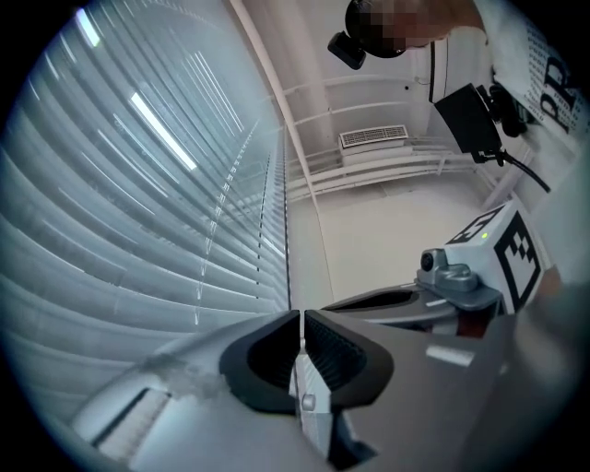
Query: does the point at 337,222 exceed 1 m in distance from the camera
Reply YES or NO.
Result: YES
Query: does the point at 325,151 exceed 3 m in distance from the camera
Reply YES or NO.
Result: NO
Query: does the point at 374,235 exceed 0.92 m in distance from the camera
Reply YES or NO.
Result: YES
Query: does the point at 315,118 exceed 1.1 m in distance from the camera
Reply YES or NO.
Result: YES
